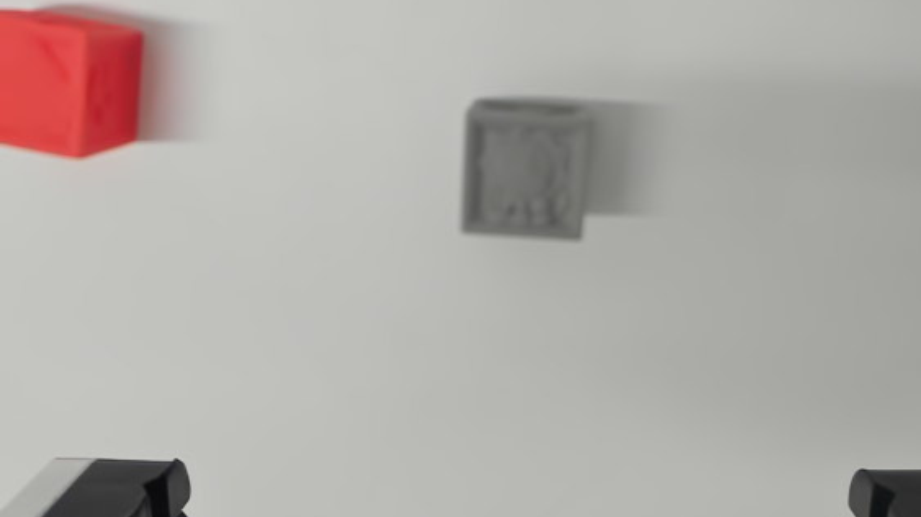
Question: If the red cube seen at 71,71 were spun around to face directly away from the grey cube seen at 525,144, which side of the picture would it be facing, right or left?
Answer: left

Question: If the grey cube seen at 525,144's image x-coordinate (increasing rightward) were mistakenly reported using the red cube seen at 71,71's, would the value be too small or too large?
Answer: too small

